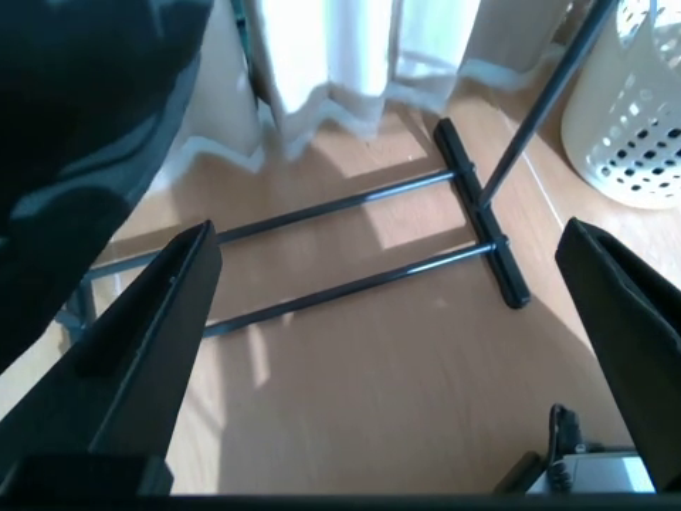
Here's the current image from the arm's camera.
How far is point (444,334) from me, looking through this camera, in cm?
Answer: approx. 81 cm
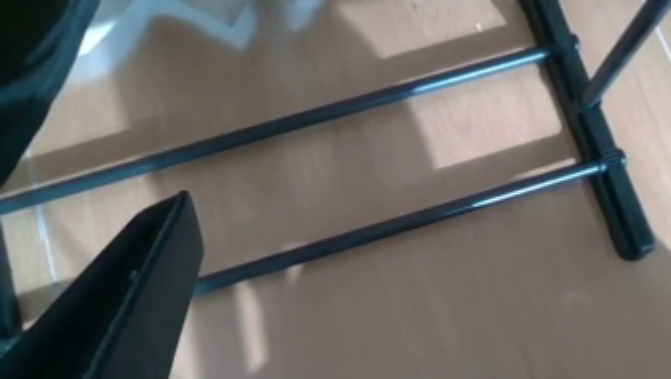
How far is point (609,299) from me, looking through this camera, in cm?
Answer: approx. 75 cm
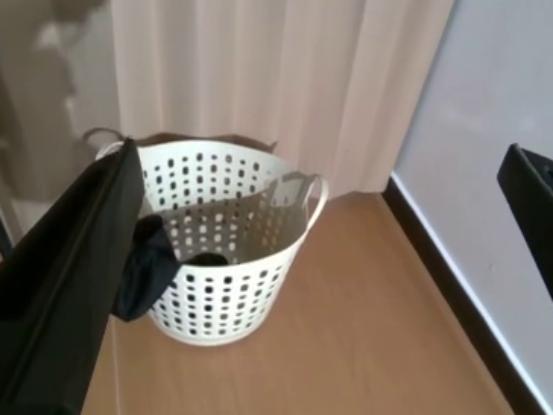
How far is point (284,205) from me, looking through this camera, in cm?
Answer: approx. 116 cm
